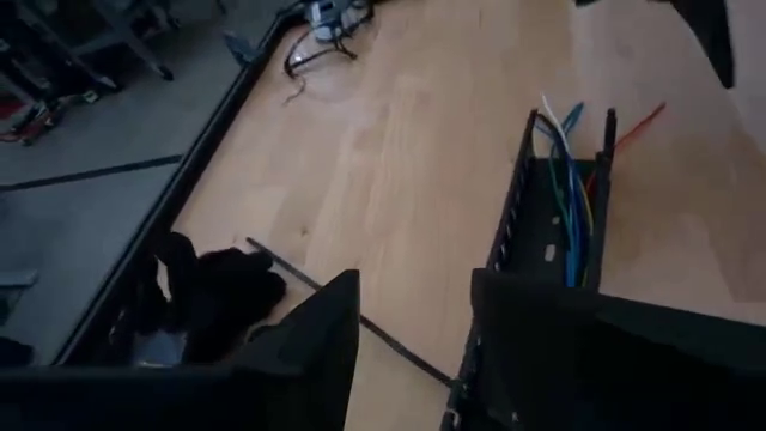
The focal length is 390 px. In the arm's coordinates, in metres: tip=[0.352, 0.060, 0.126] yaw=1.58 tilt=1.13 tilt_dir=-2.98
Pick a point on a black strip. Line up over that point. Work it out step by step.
Black strip: pixel (389, 340)
Spot straight below the gripper: (477, 409)
Error right in the image ≈ -0.048 m
Error up in the image ≈ 0.047 m
Image right, in the arm's axes = (cos(yaw), sin(yaw)) = (cos(1.58), sin(1.58)) = (-0.009, 1.000)
Image up, in the arm's axes = (-sin(yaw), cos(yaw)) = (-1.000, -0.009)
Move = error right × image right + error up × image up = -0.048 × (-0.009, 1.000) + 0.047 × (-1.000, -0.009) = (-0.047, -0.048) m
Target = tip + move = (0.352, 0.060) + (-0.047, -0.048) = (0.305, 0.012) m
Length of the move = √((-0.047)² + (-0.048)²) = 0.067 m
Lined up before moving (within 0.02 m)? 0.067 ≥ 0.02, so no
